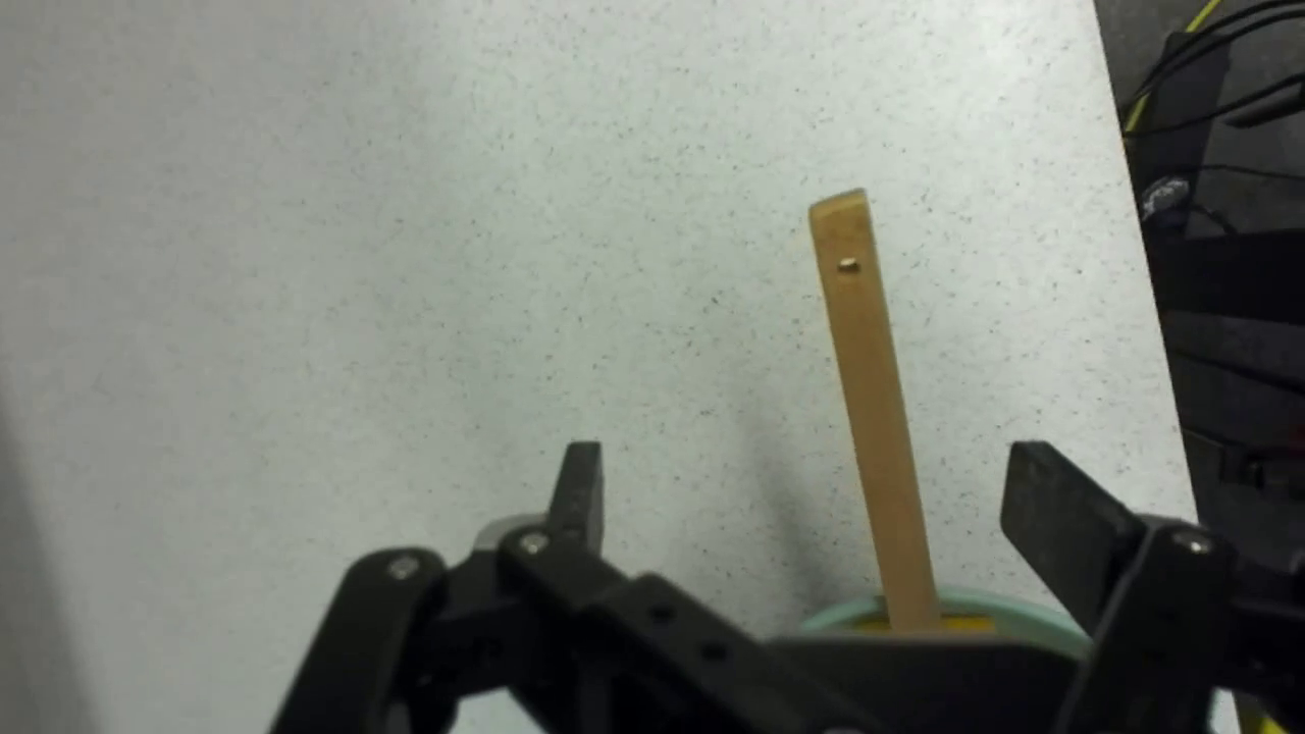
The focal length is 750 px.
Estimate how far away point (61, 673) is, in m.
0.455
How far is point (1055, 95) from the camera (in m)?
0.287
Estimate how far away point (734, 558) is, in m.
0.342
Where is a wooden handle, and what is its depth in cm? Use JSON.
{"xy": [840, 215], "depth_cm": 15.6}
